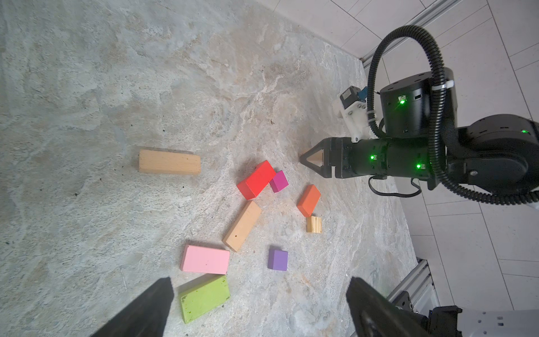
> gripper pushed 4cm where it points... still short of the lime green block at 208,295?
Yes
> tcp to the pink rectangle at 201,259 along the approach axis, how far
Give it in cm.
About 11.5cm
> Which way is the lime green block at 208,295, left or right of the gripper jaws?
Left
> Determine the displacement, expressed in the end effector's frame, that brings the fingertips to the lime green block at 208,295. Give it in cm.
Left: 6.4cm, then down: 14.3cm, then forward: 9.3cm
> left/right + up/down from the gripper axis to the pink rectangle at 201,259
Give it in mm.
Left: 74mm, then down: 108mm
